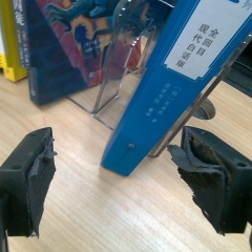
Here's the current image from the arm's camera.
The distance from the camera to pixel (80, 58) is 23.5 cm.
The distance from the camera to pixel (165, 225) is 20.1 cm.
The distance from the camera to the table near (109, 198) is 19.9 cm.
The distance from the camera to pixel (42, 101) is 23.0 cm.
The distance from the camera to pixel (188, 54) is 11.7 cm.
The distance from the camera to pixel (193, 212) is 21.6 cm.
